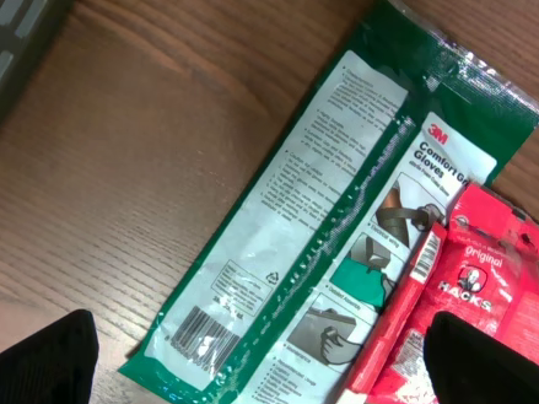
Measure the width of the white barcode near x=204, y=340 from the image. (Unit: cm) Leave out the unit.
3.7
Compute the norm of the vector from the red snack packet near x=507, y=279 to the white barcode near x=204, y=340. (Unit: cm) Leave out the unit.
19.6
